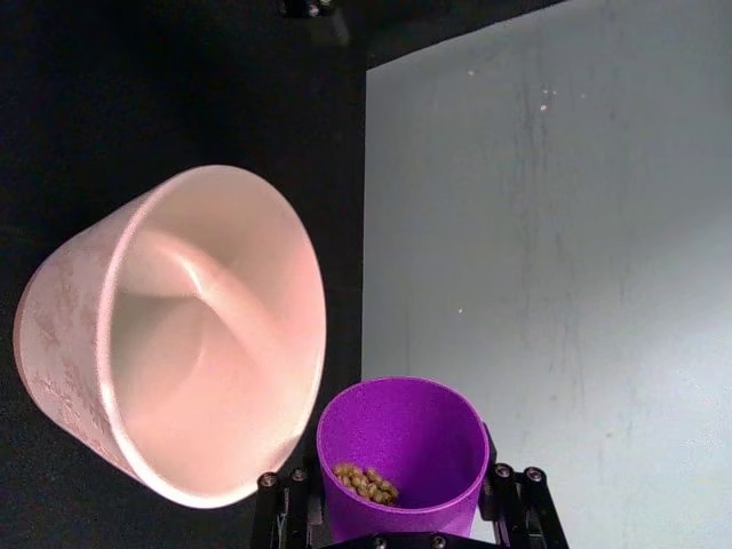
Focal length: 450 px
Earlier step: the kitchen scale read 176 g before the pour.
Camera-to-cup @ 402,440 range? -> 16.6 centimeters.
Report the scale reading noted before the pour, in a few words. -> 176 g
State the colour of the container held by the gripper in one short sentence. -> The container held by the gripper is purple.
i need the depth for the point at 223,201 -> 19.7 centimeters.
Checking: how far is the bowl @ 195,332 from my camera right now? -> 24.4 centimeters.
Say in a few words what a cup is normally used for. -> Holding drinks
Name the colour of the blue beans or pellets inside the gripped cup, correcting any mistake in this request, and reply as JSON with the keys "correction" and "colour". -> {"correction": "The pellets are not blue", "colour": "yellowish brown"}
